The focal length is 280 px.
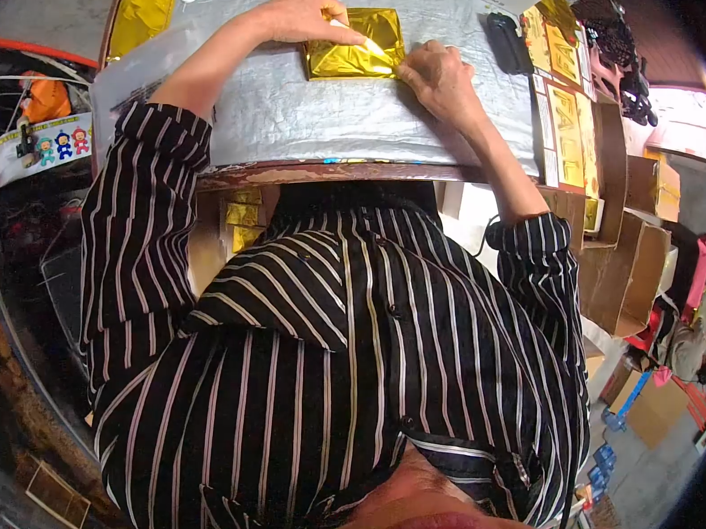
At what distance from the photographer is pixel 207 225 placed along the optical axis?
3.087 ft

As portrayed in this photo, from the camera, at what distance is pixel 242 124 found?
0.304 metres

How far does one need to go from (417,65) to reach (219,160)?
28.3 cm

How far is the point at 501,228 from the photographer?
0.302 meters

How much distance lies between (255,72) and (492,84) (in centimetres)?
33.6

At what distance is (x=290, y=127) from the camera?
312 mm

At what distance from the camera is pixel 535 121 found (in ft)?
1.046

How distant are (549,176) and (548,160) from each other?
0.026m

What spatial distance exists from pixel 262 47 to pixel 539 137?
0.420 m

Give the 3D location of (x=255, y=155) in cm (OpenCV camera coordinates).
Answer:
(-12.2, -13.9, 31.5)

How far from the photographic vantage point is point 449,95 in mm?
246

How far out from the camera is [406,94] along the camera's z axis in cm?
30.2

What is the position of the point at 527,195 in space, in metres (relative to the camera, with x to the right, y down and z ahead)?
(0.199, -0.076, 0.258)

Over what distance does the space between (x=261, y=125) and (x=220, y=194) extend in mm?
741

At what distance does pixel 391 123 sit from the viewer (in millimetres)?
323

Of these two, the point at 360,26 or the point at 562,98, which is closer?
the point at 360,26

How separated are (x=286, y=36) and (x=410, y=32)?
0.630ft

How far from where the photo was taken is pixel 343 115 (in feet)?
1.032

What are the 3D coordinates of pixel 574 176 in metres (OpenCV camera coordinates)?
(0.376, -0.144, 0.331)
